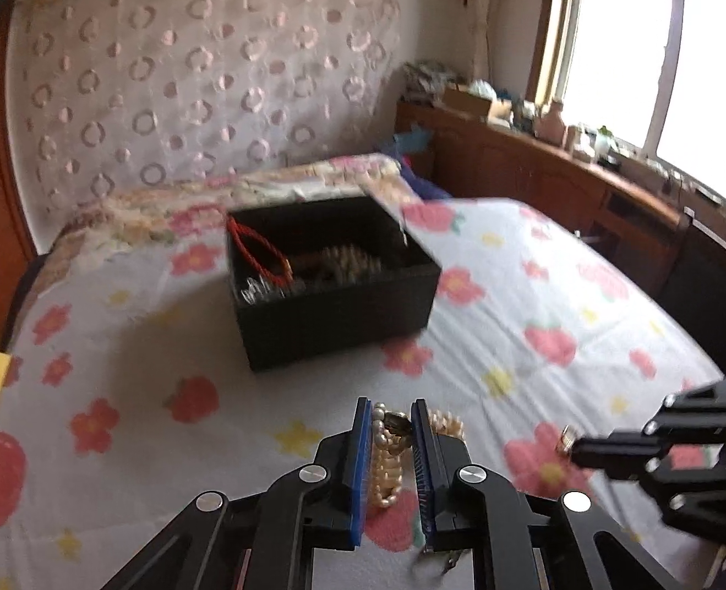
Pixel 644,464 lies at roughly 11.1 cm from the camera.
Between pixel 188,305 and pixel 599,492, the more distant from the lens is pixel 188,305.
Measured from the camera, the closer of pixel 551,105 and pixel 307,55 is pixel 551,105.
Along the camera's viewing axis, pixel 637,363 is 22.5 cm out.
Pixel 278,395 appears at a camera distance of 19.2 cm.
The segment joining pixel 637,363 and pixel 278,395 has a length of 29.8 cm.
